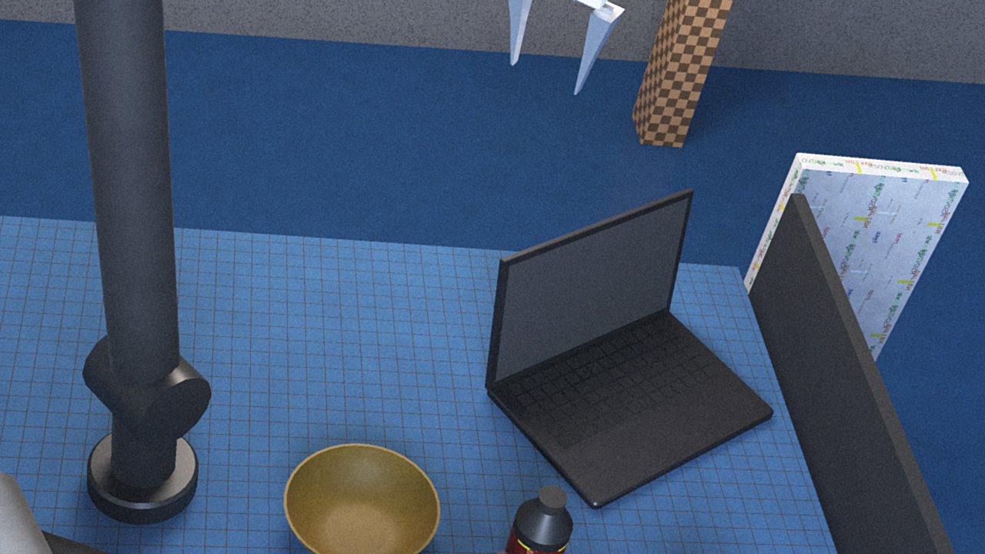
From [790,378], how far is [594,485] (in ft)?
1.298

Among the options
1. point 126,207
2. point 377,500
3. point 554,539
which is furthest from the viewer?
point 377,500

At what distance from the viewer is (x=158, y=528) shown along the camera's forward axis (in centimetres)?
151.9

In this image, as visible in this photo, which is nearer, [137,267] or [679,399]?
[137,267]

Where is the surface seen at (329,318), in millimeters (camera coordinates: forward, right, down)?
(1798, -203, 52)

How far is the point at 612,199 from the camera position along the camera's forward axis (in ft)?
11.579

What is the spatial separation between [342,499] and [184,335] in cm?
30.5

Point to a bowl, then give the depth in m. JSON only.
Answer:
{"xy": [361, 502], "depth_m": 1.590}

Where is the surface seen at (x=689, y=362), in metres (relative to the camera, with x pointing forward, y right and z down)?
(1.845, 0.251, 0.110)

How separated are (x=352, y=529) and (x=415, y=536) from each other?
69mm

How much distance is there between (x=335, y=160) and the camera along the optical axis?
11.273ft

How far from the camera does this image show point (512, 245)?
10.926ft

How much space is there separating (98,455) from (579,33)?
8.600ft

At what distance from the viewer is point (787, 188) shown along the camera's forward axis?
2.460 meters

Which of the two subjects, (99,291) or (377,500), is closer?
(377,500)

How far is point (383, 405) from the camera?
170.9cm

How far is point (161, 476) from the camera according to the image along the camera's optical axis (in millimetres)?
1513

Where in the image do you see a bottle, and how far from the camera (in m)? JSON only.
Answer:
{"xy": [541, 524], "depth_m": 1.481}

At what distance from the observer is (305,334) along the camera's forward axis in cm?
177.0
